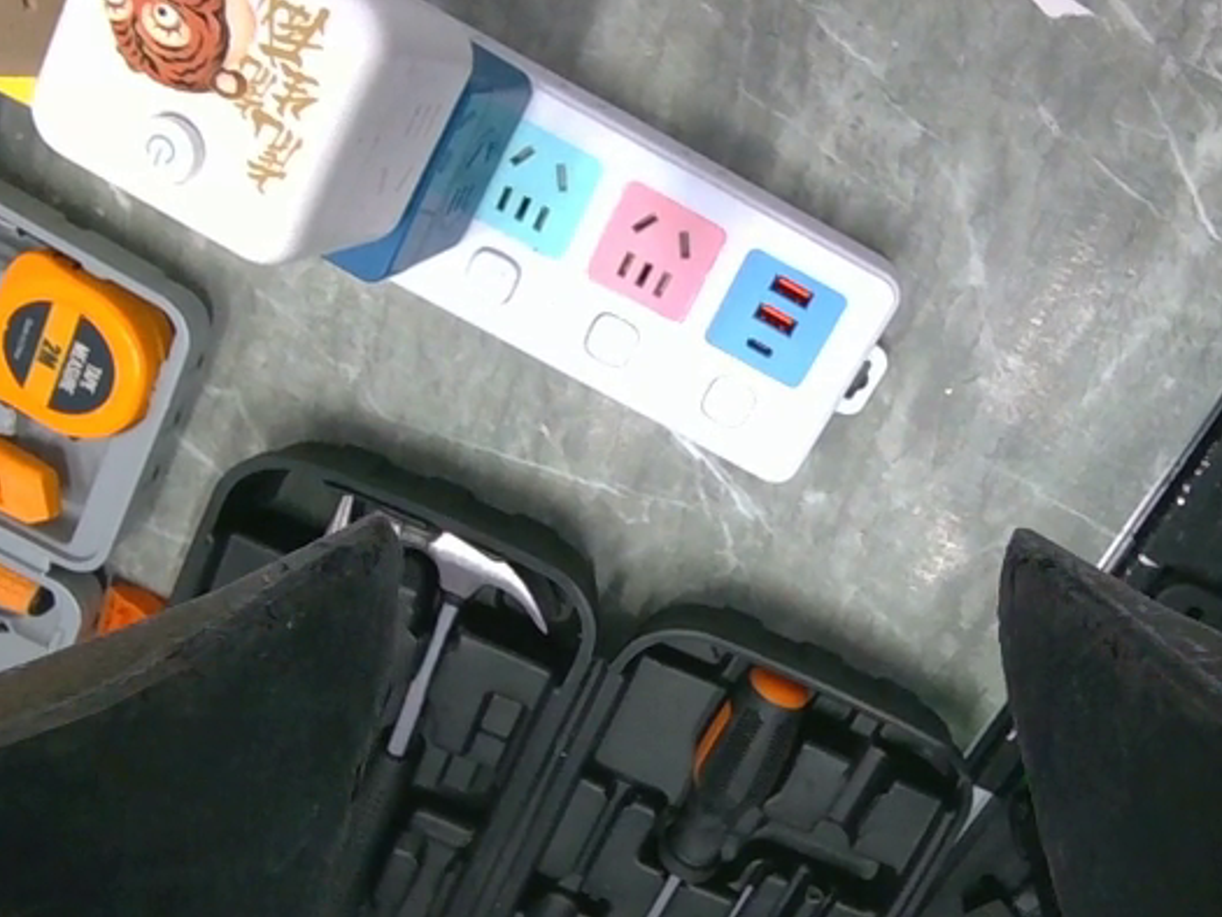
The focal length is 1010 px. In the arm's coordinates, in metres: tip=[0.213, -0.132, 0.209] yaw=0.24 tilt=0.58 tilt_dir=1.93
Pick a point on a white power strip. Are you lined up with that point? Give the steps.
White power strip: pixel (601, 250)
Where the gripper would land: (769, 315)
Offset right in the picture ≈ -0.052 m
Offset up in the picture ≈ 0.019 m
Picture right, in the arm's axes = (cos(yaw), sin(yaw)) = (cos(0.24), sin(0.24)) = (0.971, 0.238)
Picture up, in the arm's axes = (-sin(yaw), cos(yaw)) = (-0.238, 0.971)
Move = offset right × picture right + offset up × picture up = -0.052 × (0.971, 0.238) + 0.019 × (-0.238, 0.971) = (-0.055, 0.006) m
Target = tip + move = (0.213, -0.132) + (-0.055, 0.006) = (0.158, -0.126) m
Distance to move = √((-0.055)² + 0.006²) = 0.055 m
Lined up (within 0.02 m)? 0.055 ≥ 0.02, so no
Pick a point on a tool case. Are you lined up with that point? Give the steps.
Tool case: pixel (499, 832)
Where the gripper would land: (769, 315)
Offset right in the picture ≈ -0.102 m
Offset up in the picture ≈ -0.208 m
Picture right, in the arm's axes = (cos(yaw), sin(yaw)) = (cos(0.24), sin(0.24)) = (0.971, 0.238)
Picture up, in the arm's axes = (-sin(yaw), cos(yaw)) = (-0.238, 0.971)
Move = offset right × picture right + offset up × picture up = -0.102 × (0.971, 0.238) + (-0.208) × (-0.238, 0.971) = (-0.050, -0.226) m
Target = tip + move = (0.213, -0.132) + (-0.050, -0.226) = (0.163, -0.358) m
Distance to move = √((-0.050)² + (-0.226)²) = 0.231 m
Lined up (within 0.02 m)? 0.231 ≥ 0.02, so no
